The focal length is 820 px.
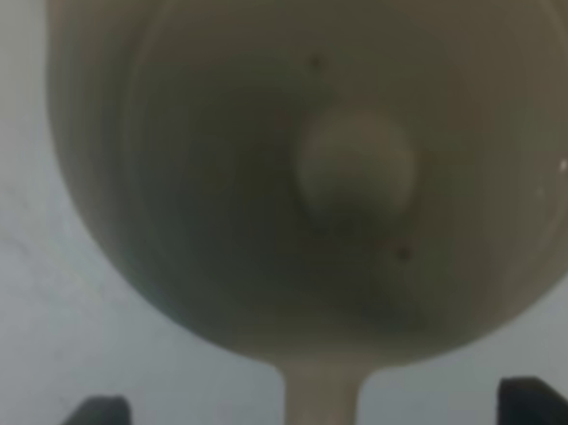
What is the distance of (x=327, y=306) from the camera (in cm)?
10.9

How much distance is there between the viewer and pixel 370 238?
0.336ft

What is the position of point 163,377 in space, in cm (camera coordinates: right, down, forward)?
(-3.0, 4.1, 20.4)

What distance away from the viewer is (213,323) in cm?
11.7

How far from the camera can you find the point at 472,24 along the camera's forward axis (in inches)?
3.82

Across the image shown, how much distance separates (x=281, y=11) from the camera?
0.096 metres

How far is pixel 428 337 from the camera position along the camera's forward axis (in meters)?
0.113

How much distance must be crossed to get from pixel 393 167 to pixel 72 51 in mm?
46

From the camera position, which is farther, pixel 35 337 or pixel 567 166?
pixel 35 337

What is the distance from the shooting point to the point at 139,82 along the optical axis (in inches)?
4.08

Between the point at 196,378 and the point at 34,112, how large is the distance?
7.4 centimetres

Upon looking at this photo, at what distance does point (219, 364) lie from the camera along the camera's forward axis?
0.201 meters

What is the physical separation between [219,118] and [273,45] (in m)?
0.011

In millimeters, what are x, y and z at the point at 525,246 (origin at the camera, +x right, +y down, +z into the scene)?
(31, 4, 107)

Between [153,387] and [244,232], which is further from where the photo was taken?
[153,387]

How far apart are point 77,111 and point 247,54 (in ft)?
0.092

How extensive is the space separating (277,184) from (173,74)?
1.9 cm

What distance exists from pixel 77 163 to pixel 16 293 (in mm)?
96

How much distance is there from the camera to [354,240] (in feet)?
0.337

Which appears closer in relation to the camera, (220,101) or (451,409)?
(220,101)

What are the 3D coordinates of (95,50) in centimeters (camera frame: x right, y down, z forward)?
(-2.5, -2.1, 10.7)
